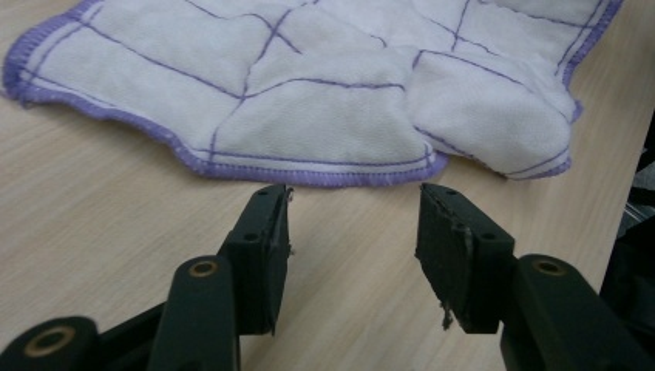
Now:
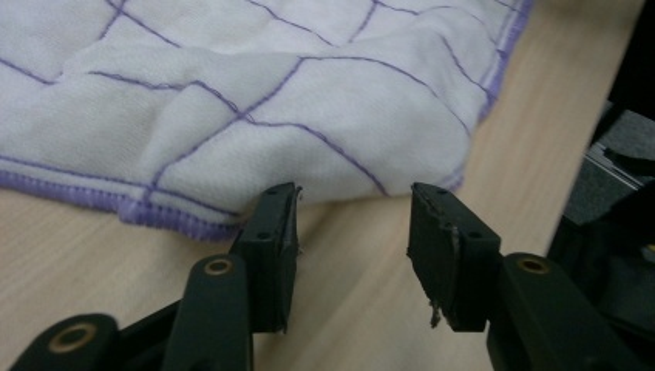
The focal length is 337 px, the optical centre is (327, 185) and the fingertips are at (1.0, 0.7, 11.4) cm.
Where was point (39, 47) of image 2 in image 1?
[228, 67]
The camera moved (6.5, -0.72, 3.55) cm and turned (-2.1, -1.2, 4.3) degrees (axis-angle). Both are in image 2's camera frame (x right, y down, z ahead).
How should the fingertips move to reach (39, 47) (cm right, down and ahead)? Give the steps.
In image 1: (228, 67)
Lens distortion: small
Without the rotation = (228, 67) rotated by (2.1, 1.2, -4.3) degrees = (225, 61)
Parallax in x = 225 - 39 = 186 px
Pixels from centre = 225 - 327 = -102 px
Depth = (focal length * move right - pixels from centre * move ahead) / parallax = (337 * 6.5 - (-102) * 3.55) / 186 = (2190.5 - (-362.1)) / 186 = 2552.6 / 186 = 13.7 cm
Right of the camera ≈ -11.9 cm
Down from the camera ≈ -5.7 cm
From the fingertips = (right, down, depth) - fingertips = (-11.9, -5.7, 13.7) - (1.0, 0.7, 11.4) = (-12.9, -6.4, 2.3) cm
Between the fingers? no
